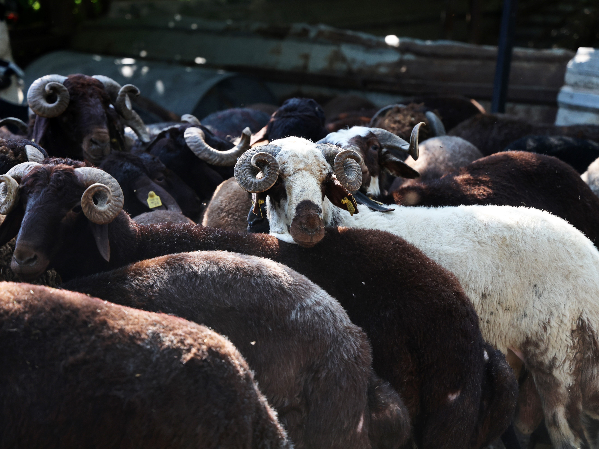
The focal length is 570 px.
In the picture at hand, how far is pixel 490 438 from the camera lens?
2.99m

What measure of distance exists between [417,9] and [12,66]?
11.5 m

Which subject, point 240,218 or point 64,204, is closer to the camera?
point 64,204

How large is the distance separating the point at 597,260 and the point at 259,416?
237 cm

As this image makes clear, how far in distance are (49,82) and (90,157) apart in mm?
806

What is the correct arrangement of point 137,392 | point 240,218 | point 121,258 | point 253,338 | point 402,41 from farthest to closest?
point 402,41
point 240,218
point 121,258
point 253,338
point 137,392

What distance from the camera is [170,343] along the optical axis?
7.16ft

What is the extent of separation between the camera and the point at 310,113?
5.14 m

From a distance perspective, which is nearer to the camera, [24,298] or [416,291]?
[24,298]

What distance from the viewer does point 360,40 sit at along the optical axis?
34.9ft

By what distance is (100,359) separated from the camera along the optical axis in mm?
2090

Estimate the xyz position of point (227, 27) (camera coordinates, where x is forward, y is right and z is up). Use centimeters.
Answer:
(1225, -154, 419)

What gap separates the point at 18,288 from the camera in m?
2.27

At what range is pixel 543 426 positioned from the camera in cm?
357

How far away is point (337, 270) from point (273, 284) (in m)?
0.53

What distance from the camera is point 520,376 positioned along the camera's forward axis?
3.55 m

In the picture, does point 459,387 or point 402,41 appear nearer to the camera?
point 459,387

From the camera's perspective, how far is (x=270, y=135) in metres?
5.02

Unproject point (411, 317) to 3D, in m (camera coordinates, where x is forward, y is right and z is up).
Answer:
(2.88, 0.57, -0.47)

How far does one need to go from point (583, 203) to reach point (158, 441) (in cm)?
366

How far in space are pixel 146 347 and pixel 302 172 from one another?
1.63m

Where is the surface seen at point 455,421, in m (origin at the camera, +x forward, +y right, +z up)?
(2.81, 0.77, -0.97)

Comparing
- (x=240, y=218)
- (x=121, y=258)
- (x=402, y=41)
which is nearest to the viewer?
(x=121, y=258)
